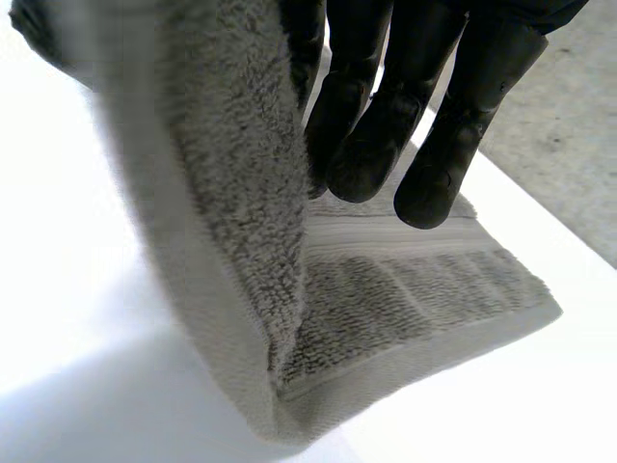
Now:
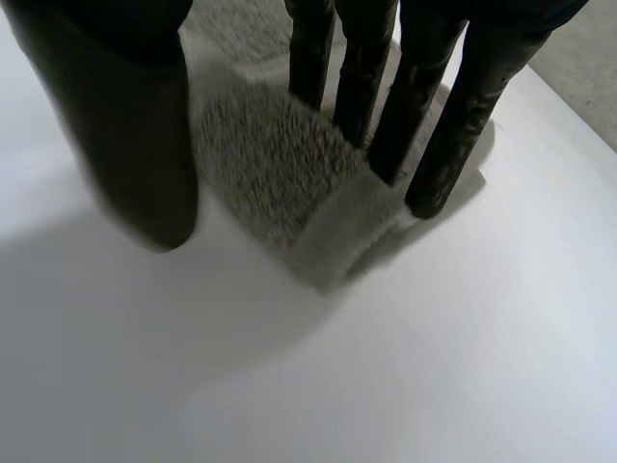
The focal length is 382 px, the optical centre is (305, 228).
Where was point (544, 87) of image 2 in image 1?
[585, 250]
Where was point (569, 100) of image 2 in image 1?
[613, 262]
